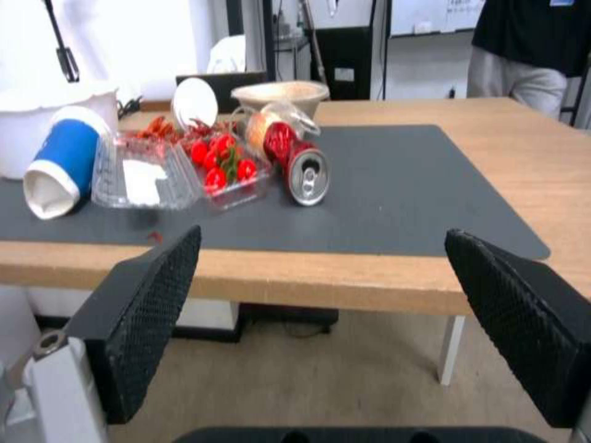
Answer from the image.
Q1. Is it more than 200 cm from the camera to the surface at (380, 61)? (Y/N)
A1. Y

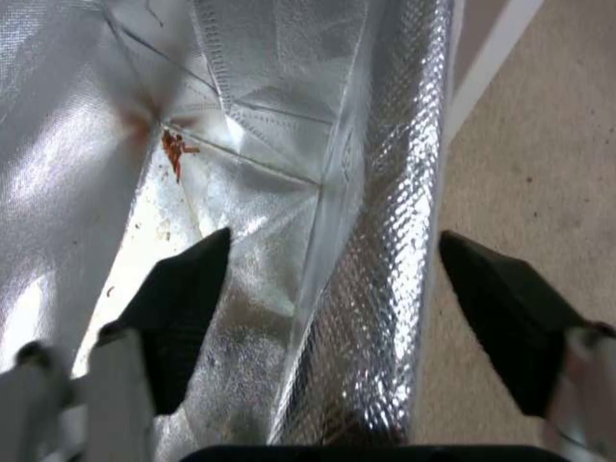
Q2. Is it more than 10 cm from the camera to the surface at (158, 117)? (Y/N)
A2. Y

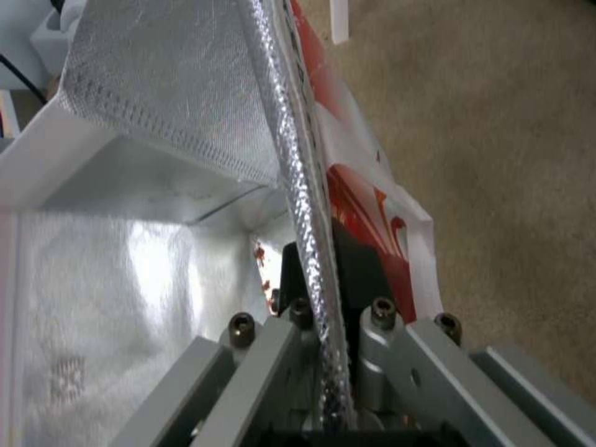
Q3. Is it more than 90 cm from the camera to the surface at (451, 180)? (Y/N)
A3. N

